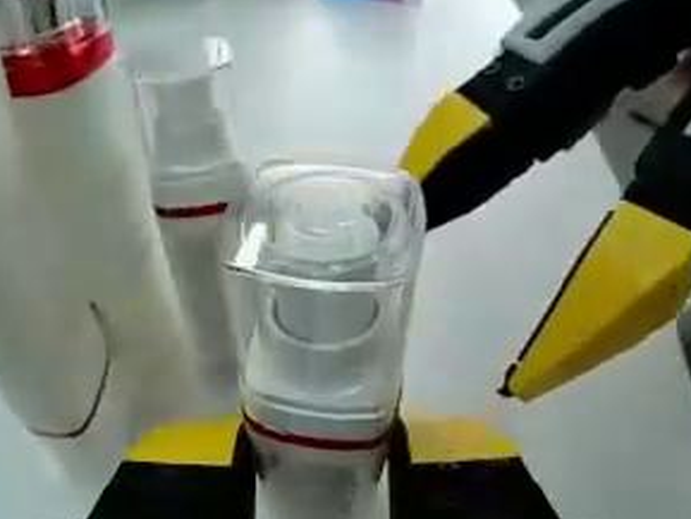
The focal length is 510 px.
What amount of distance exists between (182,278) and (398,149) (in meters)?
0.212

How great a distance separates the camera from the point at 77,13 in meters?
0.112

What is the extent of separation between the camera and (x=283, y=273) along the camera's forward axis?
66 millimetres

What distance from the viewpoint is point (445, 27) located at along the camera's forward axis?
1.826 ft

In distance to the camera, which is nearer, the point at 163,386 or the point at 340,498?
the point at 340,498

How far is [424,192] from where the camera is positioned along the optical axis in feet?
0.431

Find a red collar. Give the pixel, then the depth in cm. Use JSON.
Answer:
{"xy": [319, 441], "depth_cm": 8.4}

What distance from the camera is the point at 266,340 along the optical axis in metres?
0.076

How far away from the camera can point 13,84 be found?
0.343 ft

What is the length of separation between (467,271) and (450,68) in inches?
11.06

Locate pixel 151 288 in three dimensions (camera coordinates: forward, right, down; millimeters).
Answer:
(171, -69, 11)

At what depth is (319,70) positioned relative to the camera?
1.407 feet

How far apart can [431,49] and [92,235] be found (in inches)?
17.34

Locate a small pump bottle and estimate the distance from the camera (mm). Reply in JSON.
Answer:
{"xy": [190, 173], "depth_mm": 125}

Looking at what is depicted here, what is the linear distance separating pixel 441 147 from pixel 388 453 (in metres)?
0.078

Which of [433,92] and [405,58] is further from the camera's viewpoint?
[405,58]

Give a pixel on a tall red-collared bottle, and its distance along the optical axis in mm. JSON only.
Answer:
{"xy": [65, 149], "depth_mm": 118}

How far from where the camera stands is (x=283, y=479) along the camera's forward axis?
0.317 feet

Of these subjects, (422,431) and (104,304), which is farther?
(104,304)

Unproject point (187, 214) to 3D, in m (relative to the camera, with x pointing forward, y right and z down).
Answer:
(0.131, -0.042, -0.012)
